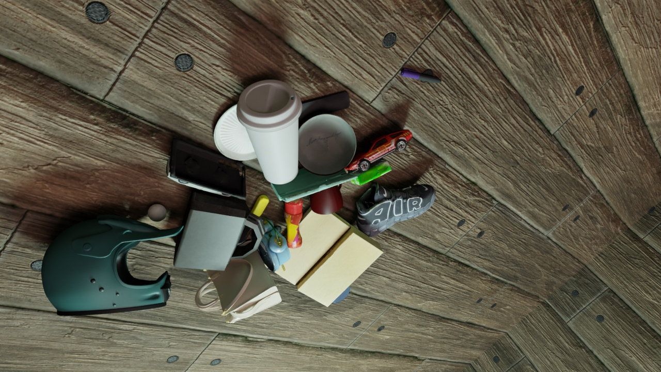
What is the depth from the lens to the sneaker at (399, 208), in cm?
136.5
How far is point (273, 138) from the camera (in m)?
0.947
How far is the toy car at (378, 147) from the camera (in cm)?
122.4
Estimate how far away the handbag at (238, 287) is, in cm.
123.0
